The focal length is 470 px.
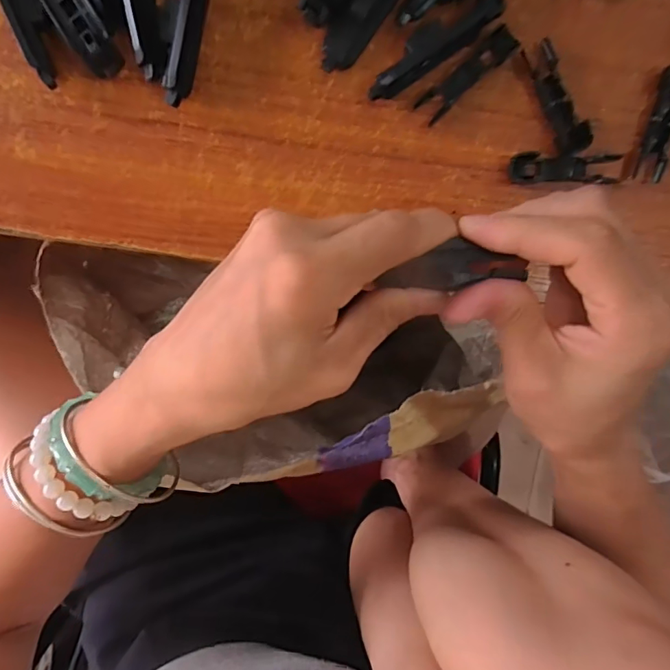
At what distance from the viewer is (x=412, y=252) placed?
161 mm

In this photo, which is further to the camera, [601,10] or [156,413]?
[601,10]

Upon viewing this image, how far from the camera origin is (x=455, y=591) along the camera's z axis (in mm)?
207

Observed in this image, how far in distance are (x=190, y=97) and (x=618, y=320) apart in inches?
8.51

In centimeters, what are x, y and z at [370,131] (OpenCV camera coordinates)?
(1.8, -10.4, 24.1)

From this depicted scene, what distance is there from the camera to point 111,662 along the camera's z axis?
0.34 m

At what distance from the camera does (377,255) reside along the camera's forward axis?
0.15 m

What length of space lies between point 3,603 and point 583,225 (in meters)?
0.29

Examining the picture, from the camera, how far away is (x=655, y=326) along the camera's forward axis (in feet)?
0.51

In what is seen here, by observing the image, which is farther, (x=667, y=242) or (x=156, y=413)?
(x=667, y=242)

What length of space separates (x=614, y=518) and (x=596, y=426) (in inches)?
3.60

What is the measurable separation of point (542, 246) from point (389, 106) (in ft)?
0.41

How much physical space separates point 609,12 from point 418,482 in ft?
1.06

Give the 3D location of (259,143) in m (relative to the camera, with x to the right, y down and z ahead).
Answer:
(-0.039, -0.098, 0.241)

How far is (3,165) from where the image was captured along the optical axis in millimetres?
237

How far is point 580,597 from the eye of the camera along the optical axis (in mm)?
186

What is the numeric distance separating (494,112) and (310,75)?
3.76 inches

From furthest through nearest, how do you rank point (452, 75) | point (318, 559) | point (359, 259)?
point (318, 559) > point (452, 75) > point (359, 259)

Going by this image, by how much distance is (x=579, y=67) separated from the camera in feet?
0.78

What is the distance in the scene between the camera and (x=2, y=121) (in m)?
0.23

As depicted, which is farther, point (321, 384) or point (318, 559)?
point (318, 559)

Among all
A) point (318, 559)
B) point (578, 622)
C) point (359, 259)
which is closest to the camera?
point (359, 259)

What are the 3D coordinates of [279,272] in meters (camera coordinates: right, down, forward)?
(-0.017, -0.019, 0.143)
